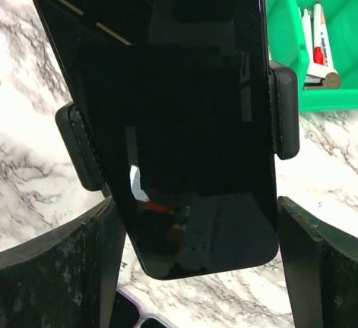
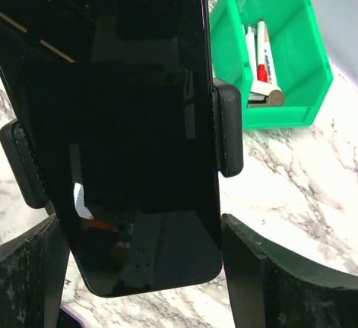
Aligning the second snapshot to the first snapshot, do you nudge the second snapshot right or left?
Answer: right
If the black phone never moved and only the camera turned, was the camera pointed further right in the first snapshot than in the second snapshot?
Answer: no
